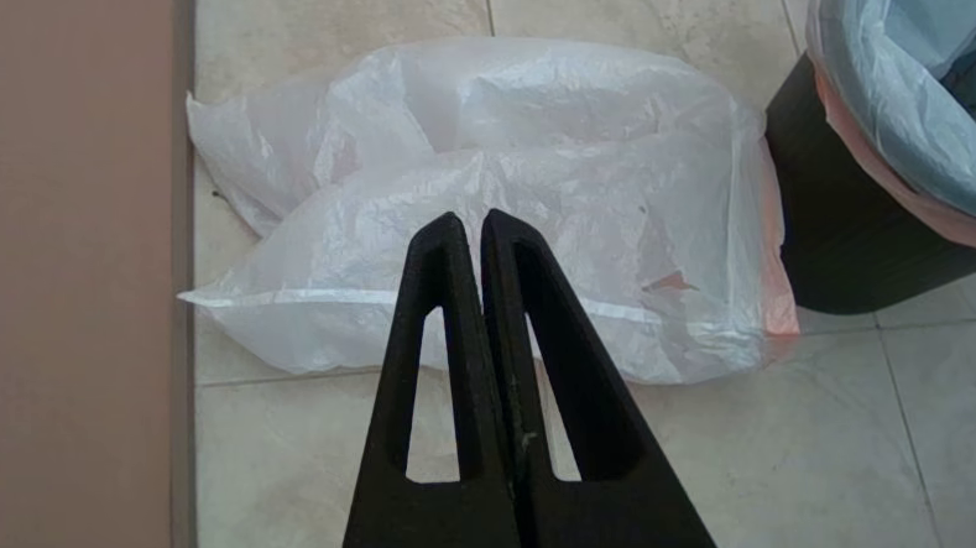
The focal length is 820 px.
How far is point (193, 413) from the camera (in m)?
0.679
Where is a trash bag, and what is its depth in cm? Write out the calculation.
Pixel: (585, 136)
Edge pixels: (228, 200), (780, 216)
Size in the image = √((780 − 228)² + (216 − 200)²) = 552 px
Physical size ≈ 45.6 cm
Distance from the camera = focal length × physical size / size in the image = 820 × 45.6 / 552 = 67.7 cm
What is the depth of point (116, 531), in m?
0.528
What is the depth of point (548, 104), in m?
0.692
